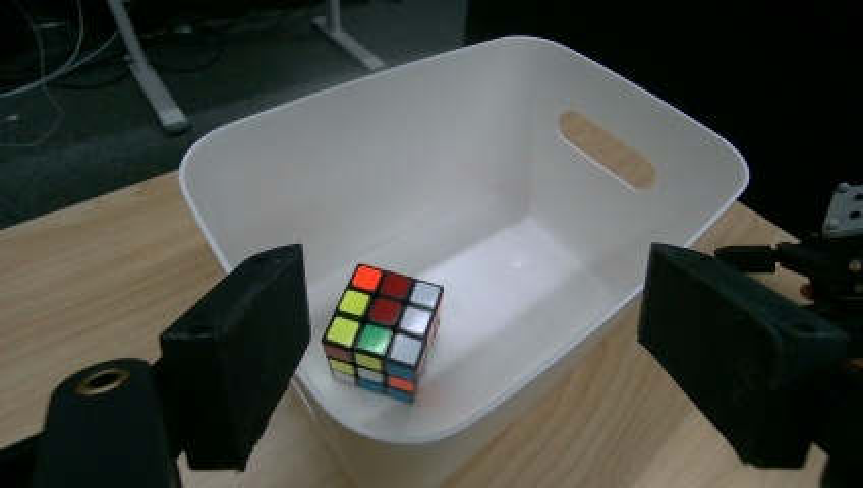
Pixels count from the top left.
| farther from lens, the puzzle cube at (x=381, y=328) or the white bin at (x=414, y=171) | white bin |
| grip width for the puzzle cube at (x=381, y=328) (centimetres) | 5.6 |
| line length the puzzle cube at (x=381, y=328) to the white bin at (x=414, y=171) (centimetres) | 13.0 |
